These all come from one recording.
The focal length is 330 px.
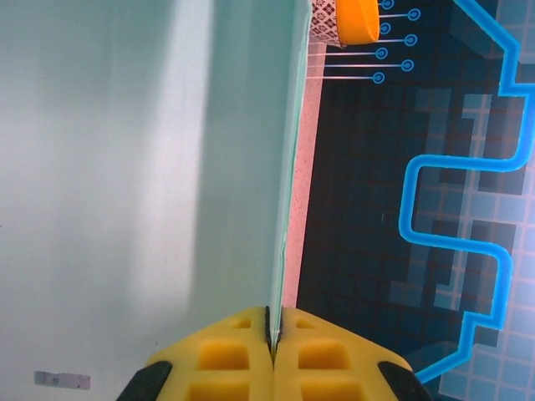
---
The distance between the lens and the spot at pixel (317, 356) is 2.8 inches.
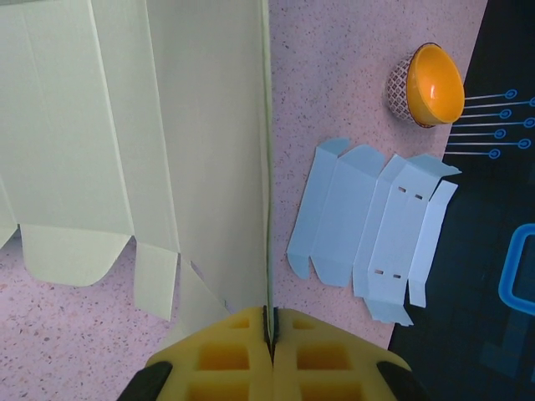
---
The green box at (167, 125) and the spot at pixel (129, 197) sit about 2.4 inches from each other.
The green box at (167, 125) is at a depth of 7.3 inches.
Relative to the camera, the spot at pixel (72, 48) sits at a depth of 7.1 inches.
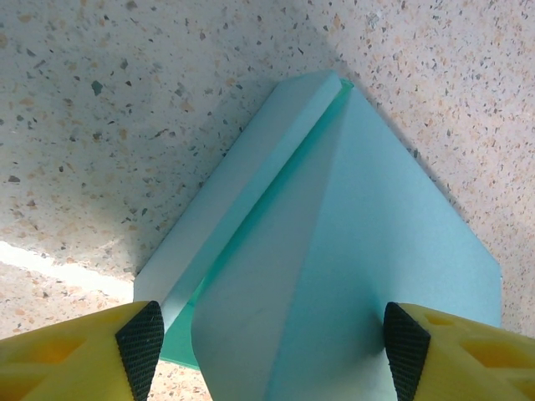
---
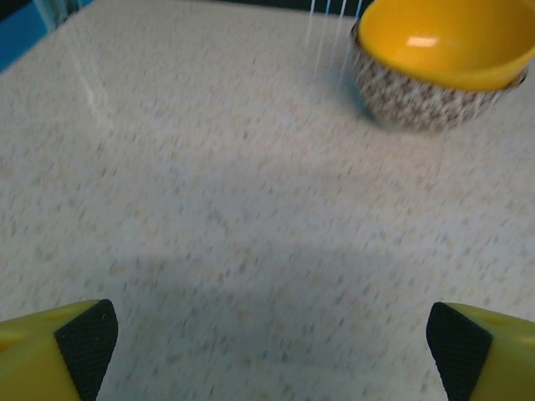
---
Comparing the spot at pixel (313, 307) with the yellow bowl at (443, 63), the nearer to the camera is the spot at pixel (313, 307).
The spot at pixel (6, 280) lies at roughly 6.5 inches from the camera.
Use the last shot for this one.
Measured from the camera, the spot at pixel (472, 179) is 9.1 inches away.
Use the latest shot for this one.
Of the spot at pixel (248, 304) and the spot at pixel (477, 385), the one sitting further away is the spot at pixel (248, 304).
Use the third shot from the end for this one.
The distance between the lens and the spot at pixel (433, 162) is 20.6 inches.
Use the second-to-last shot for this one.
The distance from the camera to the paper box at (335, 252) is 3.4 inches.
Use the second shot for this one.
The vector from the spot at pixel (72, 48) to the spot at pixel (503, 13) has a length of 29.7 inches.
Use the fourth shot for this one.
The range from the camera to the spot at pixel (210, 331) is 6.1 inches.
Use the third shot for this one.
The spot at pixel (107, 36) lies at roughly 4.1 inches from the camera.
